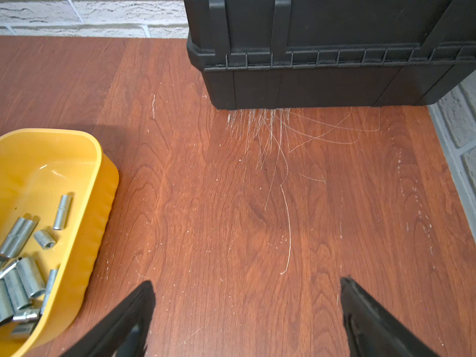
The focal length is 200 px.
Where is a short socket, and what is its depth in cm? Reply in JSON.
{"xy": [28, 272], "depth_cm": 25.3}
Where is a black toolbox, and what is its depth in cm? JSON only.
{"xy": [275, 53], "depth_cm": 25.6}
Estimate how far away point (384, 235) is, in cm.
27.3
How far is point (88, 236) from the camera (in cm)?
24.3
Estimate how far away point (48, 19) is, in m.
0.45
